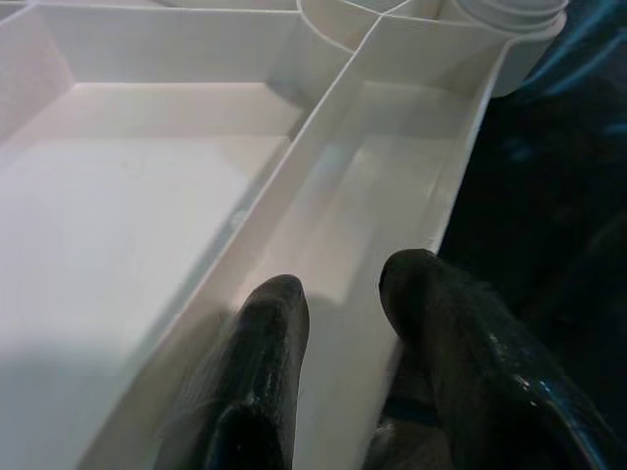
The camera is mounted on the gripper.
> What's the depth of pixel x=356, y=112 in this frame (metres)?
0.20 m
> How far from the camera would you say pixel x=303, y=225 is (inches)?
6 in
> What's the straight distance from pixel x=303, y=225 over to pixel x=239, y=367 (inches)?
4 in
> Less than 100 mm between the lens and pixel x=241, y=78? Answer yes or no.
No
